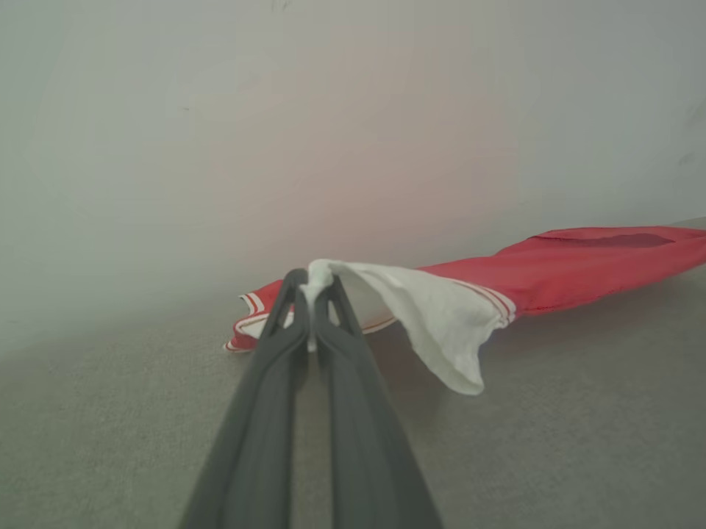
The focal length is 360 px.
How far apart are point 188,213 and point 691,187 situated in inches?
33.99

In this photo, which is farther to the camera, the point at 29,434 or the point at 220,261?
the point at 220,261

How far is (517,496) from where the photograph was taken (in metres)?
0.202

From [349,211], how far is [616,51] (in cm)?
41.9

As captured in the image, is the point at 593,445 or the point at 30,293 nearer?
the point at 593,445

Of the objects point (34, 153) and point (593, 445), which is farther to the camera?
point (34, 153)

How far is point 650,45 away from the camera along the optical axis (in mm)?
493

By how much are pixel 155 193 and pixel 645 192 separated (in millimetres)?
777

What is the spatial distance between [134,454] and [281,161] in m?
0.324

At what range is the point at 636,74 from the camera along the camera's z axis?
0.511 m

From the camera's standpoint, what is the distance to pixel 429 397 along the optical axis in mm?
257

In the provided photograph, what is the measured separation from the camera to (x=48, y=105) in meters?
0.328

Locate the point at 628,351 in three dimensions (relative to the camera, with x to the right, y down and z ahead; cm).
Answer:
(21.6, 6.8, 29.2)

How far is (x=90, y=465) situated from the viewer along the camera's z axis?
21.6 centimetres

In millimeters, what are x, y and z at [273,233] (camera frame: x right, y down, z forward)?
(-105, -42, 471)

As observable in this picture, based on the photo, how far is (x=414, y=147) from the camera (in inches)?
18.35

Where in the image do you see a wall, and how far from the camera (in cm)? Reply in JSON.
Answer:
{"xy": [300, 111], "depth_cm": 40.3}

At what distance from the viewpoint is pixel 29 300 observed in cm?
42.6
